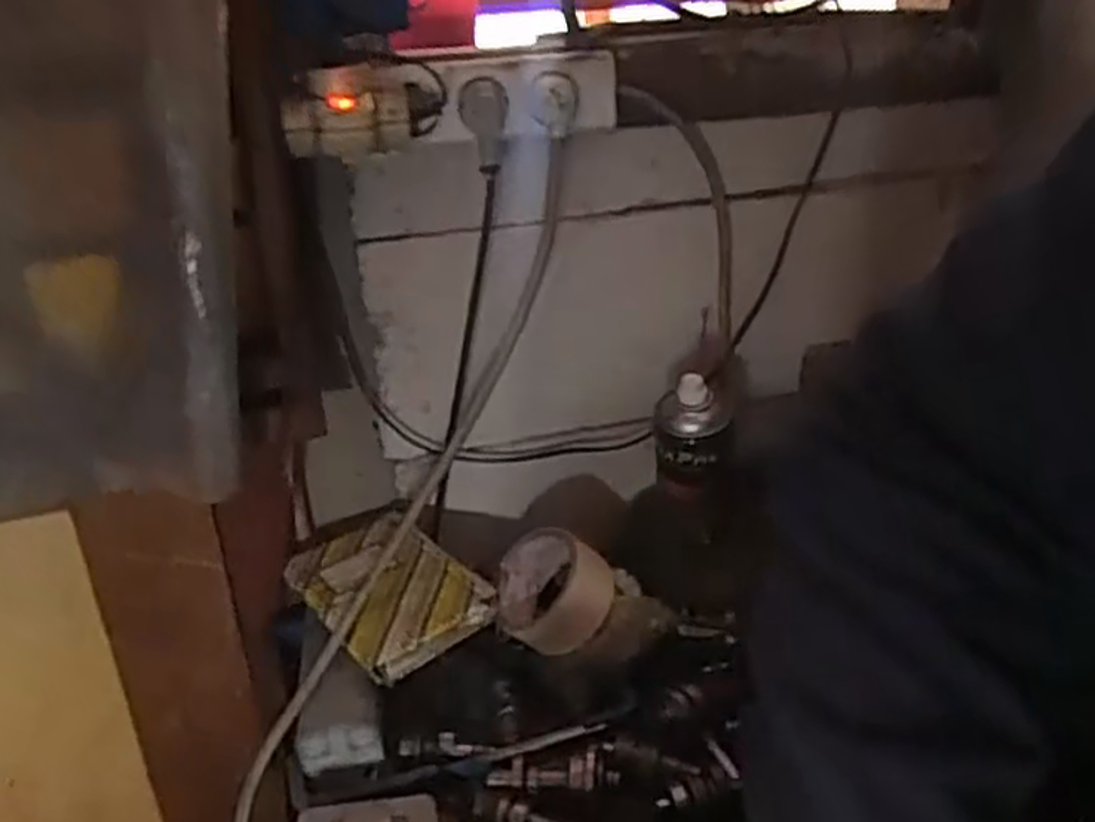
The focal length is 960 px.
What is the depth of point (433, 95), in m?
0.667
